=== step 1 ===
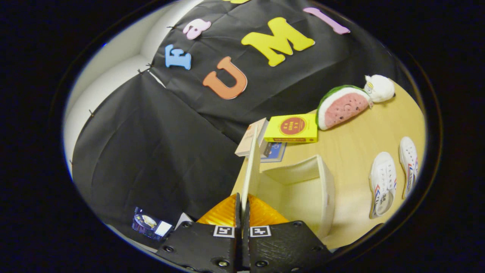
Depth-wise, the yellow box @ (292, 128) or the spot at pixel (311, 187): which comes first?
The spot at pixel (311, 187).

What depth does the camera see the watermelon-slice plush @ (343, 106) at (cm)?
37.4 cm.

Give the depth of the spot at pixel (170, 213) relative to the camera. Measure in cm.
75.0 cm.

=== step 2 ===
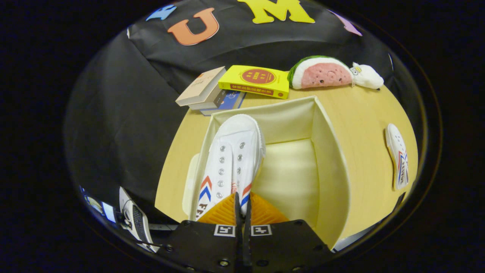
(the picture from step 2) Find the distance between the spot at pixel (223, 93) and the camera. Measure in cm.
45.1 cm.

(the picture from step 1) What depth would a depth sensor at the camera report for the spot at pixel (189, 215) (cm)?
84.0 cm.

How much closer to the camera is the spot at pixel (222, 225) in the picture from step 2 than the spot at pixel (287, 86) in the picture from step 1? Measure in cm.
63.4 cm.

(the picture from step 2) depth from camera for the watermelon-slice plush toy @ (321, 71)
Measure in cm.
31.3 cm.

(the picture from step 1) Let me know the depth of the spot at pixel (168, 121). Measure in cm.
91.2 cm.

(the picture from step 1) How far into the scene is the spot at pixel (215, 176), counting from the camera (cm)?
102.7 cm.

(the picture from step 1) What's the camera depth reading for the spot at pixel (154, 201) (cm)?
70.0 cm.

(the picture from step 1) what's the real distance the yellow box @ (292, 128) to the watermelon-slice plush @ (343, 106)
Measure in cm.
28.7 cm.

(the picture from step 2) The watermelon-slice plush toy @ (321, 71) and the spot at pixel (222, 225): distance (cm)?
52.3 cm.

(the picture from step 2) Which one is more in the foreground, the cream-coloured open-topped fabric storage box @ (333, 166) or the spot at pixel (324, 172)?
The cream-coloured open-topped fabric storage box @ (333, 166).

